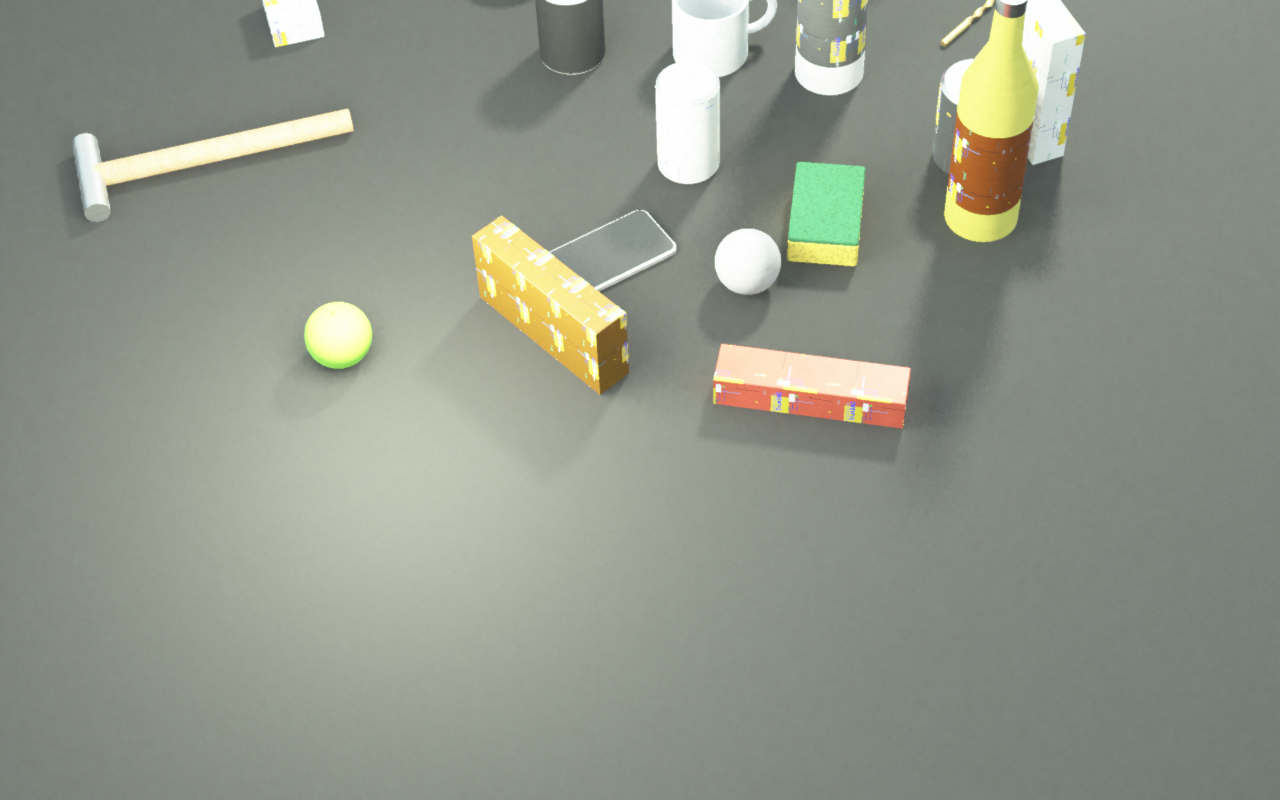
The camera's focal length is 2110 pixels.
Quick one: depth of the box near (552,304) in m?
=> Roughly 2.04 m.
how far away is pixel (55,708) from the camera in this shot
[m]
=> Roughly 1.87 m.
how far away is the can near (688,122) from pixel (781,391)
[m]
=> Roughly 0.33 m.
